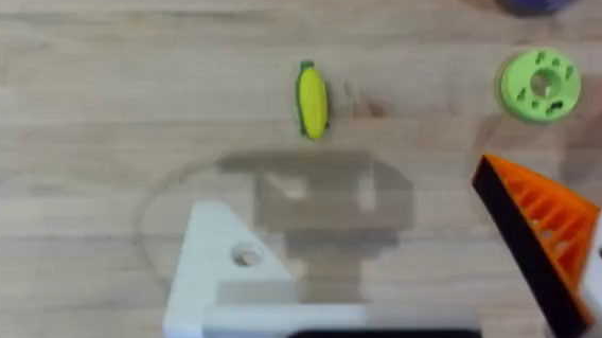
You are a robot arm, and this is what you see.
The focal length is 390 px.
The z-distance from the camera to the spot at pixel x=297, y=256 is 464 mm.
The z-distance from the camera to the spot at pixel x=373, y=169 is 483 mm.
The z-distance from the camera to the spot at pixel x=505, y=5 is 518 mm.
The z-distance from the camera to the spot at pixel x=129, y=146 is 474 mm.
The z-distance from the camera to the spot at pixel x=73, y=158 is 468 mm.
